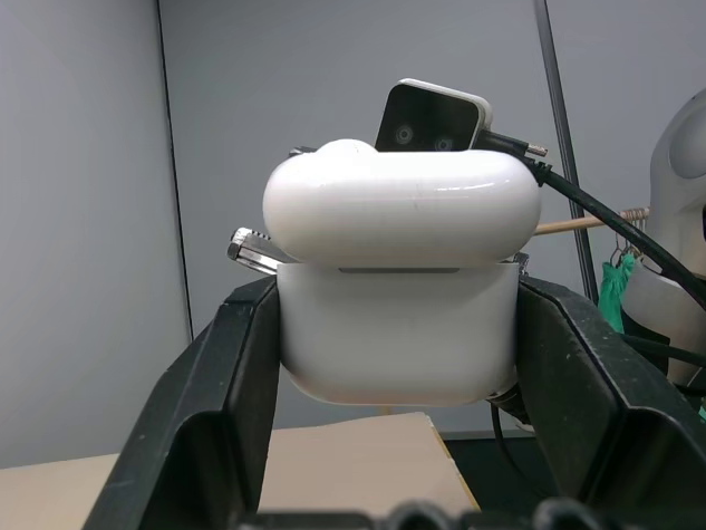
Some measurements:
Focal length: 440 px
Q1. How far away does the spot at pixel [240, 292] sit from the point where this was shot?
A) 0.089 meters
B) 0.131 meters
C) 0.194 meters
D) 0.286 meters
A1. A)

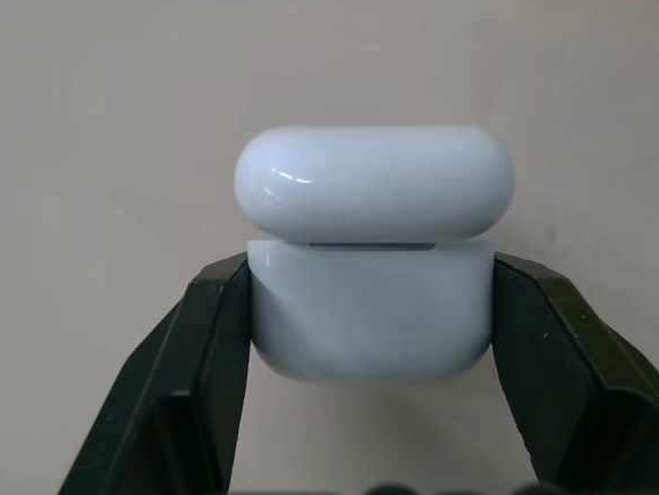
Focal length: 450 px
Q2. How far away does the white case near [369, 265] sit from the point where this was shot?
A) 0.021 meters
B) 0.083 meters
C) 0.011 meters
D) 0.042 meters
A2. B)

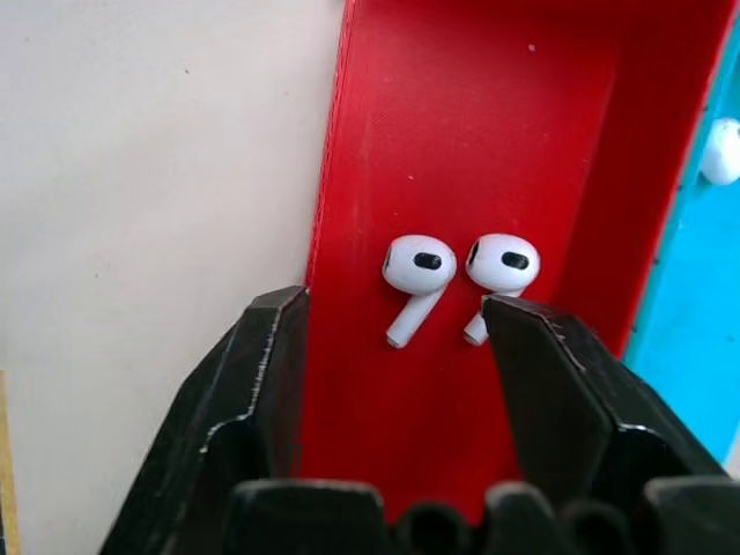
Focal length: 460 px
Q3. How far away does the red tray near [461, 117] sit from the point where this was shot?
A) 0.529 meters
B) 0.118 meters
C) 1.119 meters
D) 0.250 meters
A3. B)

